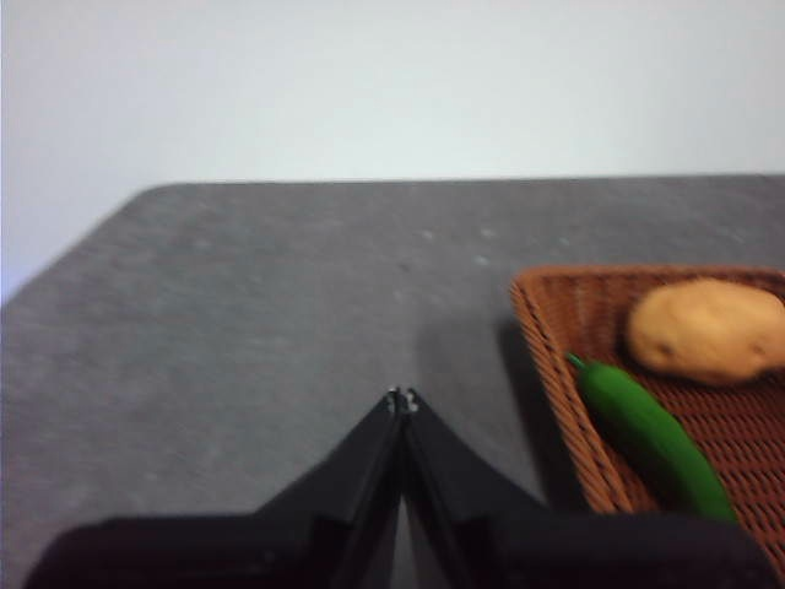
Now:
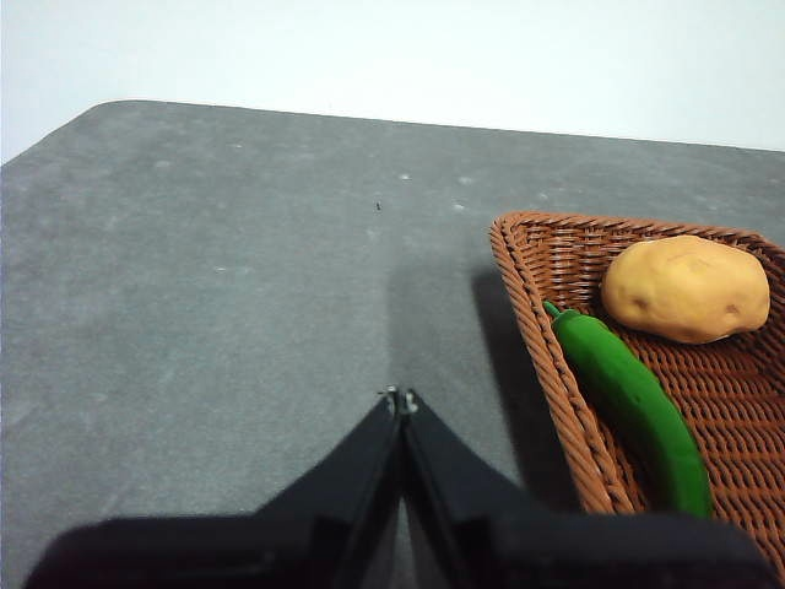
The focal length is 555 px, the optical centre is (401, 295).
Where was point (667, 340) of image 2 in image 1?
[695, 382]
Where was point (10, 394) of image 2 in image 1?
[72, 479]
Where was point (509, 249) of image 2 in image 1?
[529, 307]
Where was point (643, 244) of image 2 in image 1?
[661, 292]
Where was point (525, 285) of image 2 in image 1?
[546, 342]
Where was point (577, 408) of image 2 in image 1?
[601, 466]
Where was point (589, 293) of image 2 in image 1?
[614, 341]
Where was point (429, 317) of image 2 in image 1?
[458, 375]
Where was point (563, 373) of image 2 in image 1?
[586, 431]
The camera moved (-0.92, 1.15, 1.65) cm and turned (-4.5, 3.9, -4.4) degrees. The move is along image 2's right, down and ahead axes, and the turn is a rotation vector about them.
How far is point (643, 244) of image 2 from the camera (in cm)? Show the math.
In image 1: (661, 292)
Lens distortion: small
With the camera's turn undone = (661, 292) rotated by (4.5, -3.9, 4.4) degrees = (618, 267)
Disparity in x = 618 − 643 = -25 px
Pixels from centre = 618 − 401 = 217 px
Depth = (focal length × move right − pixels from centre × move ahead) ÷ disparity = (555 × (-0.92) − 217 × 1.65) ÷ (-25) = (-510.6 − 358.05) ÷ (-25) = -868.65 ÷ (-25) = 34.7 cm
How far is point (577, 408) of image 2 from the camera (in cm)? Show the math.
In image 1: (601, 466)
Lens distortion: small
With the camera's turn undone = (601, 466) rotated by (4.5, -3.9, 4.4) degrees = (544, 429)
Disparity in x = 544 − 577 = -33 px
Pixels from centre = 544 − 401 = 143 px
Depth = (focal length × move right − pixels from centre × move ahead) ÷ disparity = (555 × (-0.92) − 143 × 1.65) ÷ (-33) = (-510.6 − 235.95) ÷ (-33) = -746.55 ÷ (-33) = 22.6 cm
